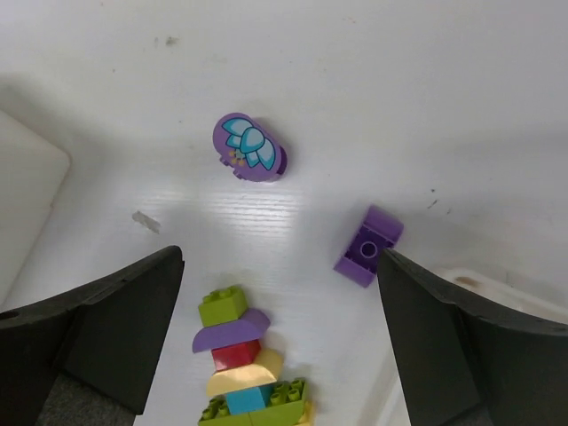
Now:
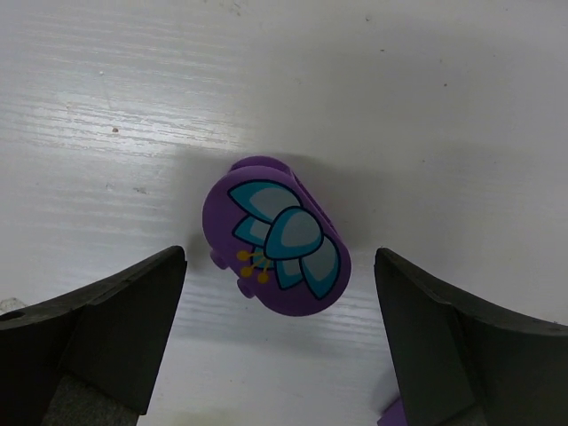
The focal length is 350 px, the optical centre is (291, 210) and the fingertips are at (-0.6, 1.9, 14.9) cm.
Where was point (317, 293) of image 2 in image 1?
[267, 167]
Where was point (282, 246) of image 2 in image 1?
[247, 146]
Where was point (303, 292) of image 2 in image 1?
[261, 168]
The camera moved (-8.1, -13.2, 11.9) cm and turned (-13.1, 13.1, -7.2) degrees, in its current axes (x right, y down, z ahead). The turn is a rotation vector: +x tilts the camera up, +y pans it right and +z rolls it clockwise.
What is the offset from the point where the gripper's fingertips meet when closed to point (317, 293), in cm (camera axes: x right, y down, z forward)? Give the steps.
In image 1: (267, 167)
Lens distortion: small
Corrected for the turn = (267, 167) rotated by (13.1, -13.1, 7.2) degrees = (191, 70)
Disparity in y = 70 − 293 = -223 px
Pixels from centre = 70 − 210 = -140 px
Depth = (focal length × move down − pixels from centre × move ahead) / disparity = (350 × (-13.2) − (-140) × 11.9) / (-223) = (-4620 − (-1666)) / (-223) = -2954 / (-223) = 13.2 cm
Right of the camera = (x − centre x) × depth / focal length = (317 − 291) × 13.2 / 350 = 1.0 cm
Down from the camera = (y − centre y) × depth / focal length = (293 − 210) × 13.2 / 350 = 3.1 cm
From the fingertips = (right, down, depth) − fingertips = (1.0, 3.1, 13.2) − (-0.6, 1.9, 14.9) = (1.6, 1.2, -1.7) cm
Between the fingers? yes
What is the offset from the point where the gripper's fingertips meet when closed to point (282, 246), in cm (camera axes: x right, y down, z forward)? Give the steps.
In image 1: (247, 146)
Lens distortion: small
Corrected for the turn = (247, 146) rotated by (13.1, -13.1, 7.2) degrees = (170, 40)
Disparity in y = 40 − 246 = -206 px
Pixels from centre = 40 − 210 = -170 px
Depth = (focal length × move down − pixels from centre × move ahead) / disparity = (350 × (-13.2) − (-170) × 11.9) / (-206) = (-4620 − (-2023)) / (-206) = -2597 / (-206) = 12.6 cm
Right of the camera = (x − centre x) × depth / focal length = (282 − 291) × 12.6 / 350 = -0.3 cm
Down from the camera = (y − centre y) × depth / focal length = (246 − 210) × 12.6 / 350 = 1.3 cm
From the fingertips = (right, down, depth) − fingertips = (-0.3, 1.3, 12.6) − (-0.6, 1.9, 14.9) = (0.3, -0.6, -2.3) cm
Between the fingers? no
